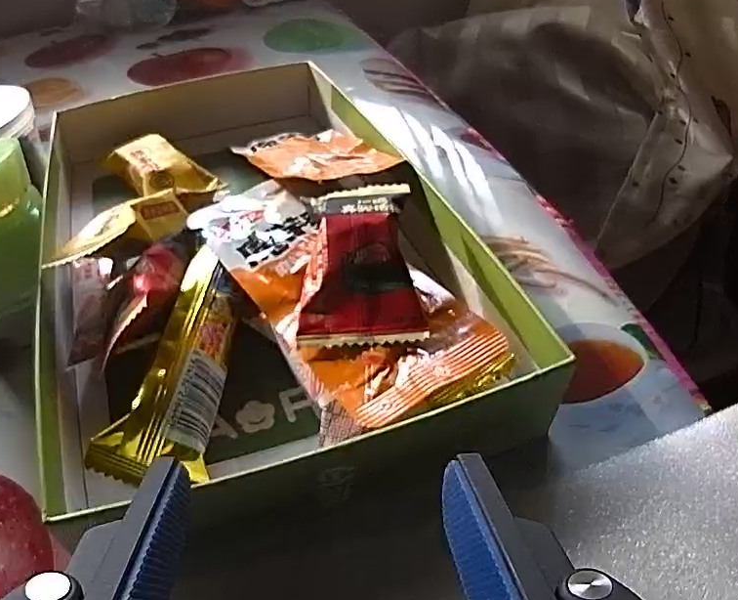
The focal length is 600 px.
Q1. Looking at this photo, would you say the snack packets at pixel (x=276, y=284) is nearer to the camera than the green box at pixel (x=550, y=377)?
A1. no

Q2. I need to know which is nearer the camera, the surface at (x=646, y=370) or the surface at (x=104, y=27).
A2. That would be the surface at (x=646, y=370).

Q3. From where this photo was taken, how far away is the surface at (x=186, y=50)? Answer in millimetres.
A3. Depth: 451 millimeters.

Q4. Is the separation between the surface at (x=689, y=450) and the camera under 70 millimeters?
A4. no

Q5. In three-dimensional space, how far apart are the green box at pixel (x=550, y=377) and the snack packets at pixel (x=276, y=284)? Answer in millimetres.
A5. My estimate is 92 millimeters.

